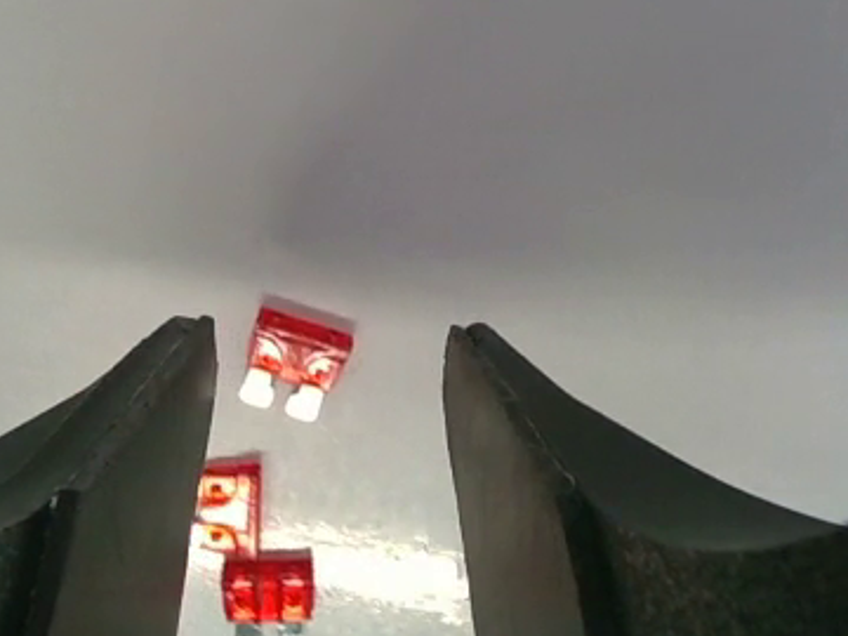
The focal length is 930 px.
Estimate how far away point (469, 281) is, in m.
0.178
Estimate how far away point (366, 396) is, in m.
0.182
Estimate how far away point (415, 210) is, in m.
0.175
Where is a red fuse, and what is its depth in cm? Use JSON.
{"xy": [269, 587], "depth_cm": 18.7}
